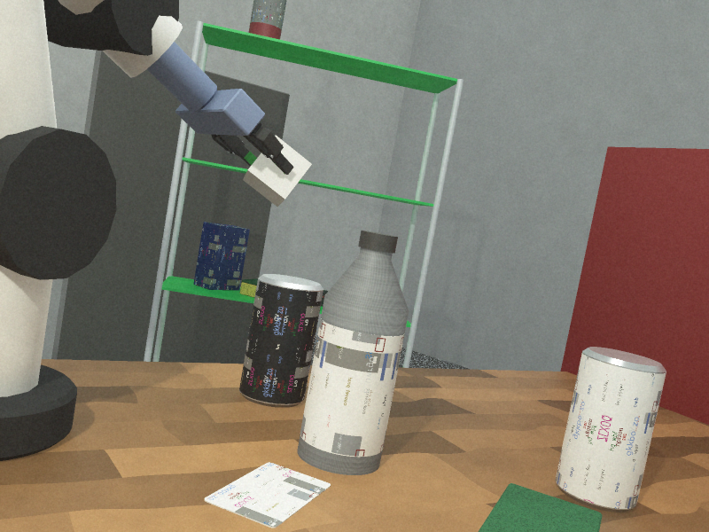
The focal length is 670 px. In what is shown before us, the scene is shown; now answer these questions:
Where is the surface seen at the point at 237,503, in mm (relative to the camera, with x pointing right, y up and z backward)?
(-76, -154, -433)

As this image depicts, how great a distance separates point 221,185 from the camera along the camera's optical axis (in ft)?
8.134

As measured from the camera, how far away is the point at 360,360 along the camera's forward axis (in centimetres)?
50.5

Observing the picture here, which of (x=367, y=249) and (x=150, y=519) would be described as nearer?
(x=150, y=519)

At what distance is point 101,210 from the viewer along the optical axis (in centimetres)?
47.7

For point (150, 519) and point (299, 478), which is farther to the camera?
point (299, 478)

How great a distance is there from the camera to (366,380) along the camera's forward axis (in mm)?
507

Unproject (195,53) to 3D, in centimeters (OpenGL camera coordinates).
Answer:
(-35.5, 47.4, -148.8)

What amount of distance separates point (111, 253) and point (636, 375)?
6.835ft

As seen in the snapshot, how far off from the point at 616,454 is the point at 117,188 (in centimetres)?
207.2

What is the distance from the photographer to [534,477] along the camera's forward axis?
582mm

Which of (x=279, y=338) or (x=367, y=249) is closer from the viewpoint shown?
(x=367, y=249)

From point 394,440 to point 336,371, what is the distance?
0.141 metres

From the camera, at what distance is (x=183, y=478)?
0.457m

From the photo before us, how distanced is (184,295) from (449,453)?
200.5cm

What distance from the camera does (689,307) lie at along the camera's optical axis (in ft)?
3.099

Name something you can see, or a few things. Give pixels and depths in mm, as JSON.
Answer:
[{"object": "can", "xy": [610, 428], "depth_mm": 528}, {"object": "card", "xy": [268, 494], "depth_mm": 454}, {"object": "bottle", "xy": [355, 363], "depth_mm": 505}, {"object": "cube", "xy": [275, 176], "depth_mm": 785}]

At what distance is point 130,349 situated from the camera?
2401 mm
